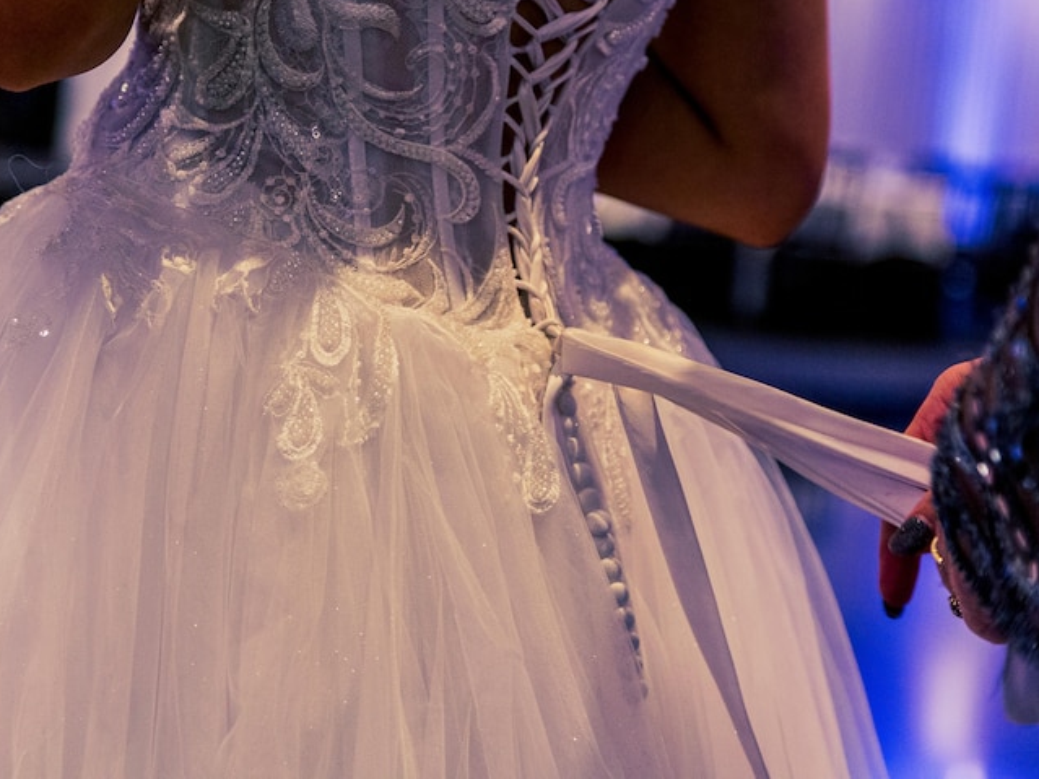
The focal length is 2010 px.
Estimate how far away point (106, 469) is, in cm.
109.1
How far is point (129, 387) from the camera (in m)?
1.12
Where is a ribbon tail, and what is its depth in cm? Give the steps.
Location: (768, 420)
Endpoints: (560, 335), (927, 488)
Span in the image = √((927 − 560)² + (488 − 335)²) = 398 px
Real span ≈ 21.7 cm
Depth = focal length × real span / span in the image = 2010 × 21.7 / 398 = 109.6 cm
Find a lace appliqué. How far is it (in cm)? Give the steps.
Location: (322, 386)
Endpoints: (288, 508), (356, 311)
Span in the image = √((356 − 288)² + (508 − 311)²) = 208 px
Real span ≈ 11.7 cm
Depth = focal length × real span / span in the image = 2010 × 11.7 / 208 = 113.1 cm
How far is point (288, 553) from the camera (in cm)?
107.4
